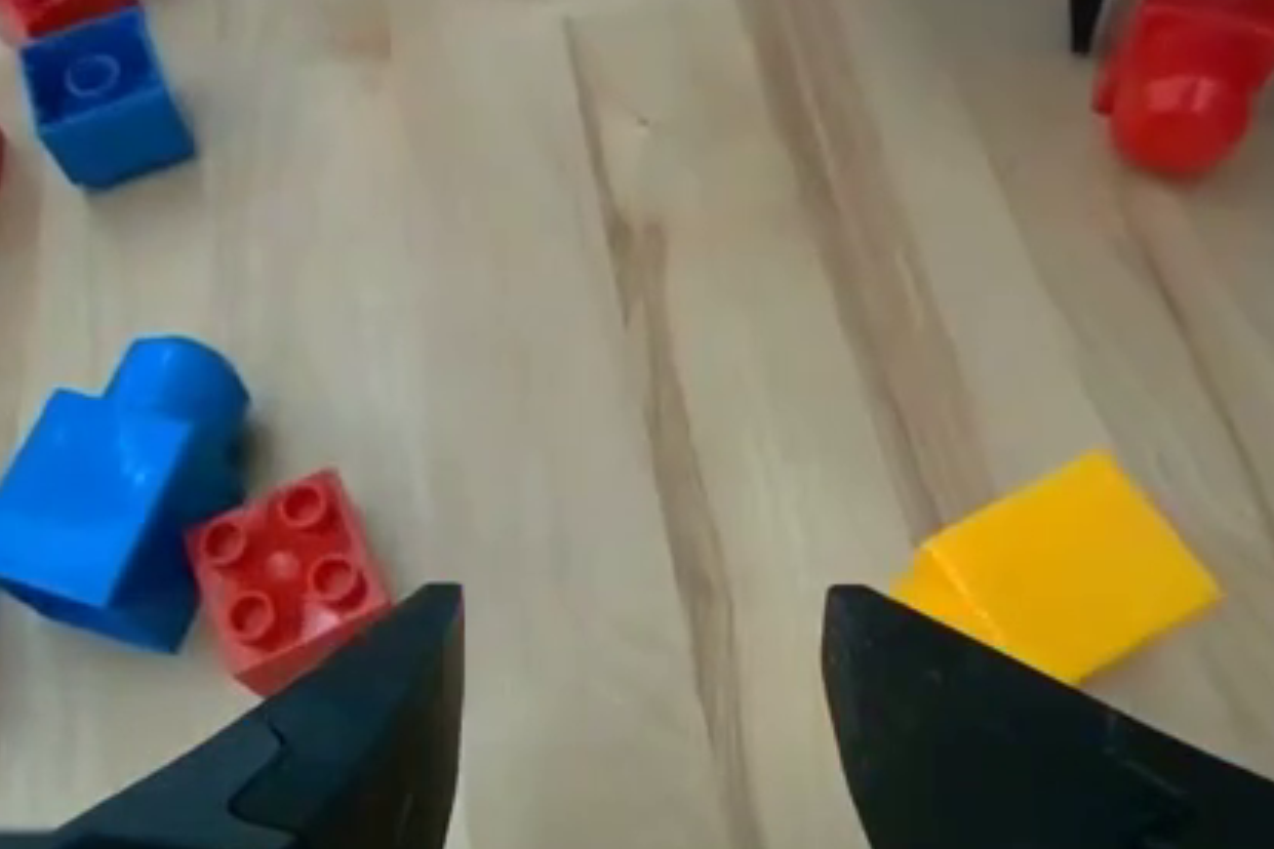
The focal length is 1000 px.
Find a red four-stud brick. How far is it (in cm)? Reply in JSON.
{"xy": [287, 573], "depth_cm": 18.6}
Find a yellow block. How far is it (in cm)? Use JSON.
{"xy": [1060, 561], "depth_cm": 16.6}
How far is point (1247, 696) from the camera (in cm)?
18.5
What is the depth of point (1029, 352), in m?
0.220
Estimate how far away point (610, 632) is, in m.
0.197
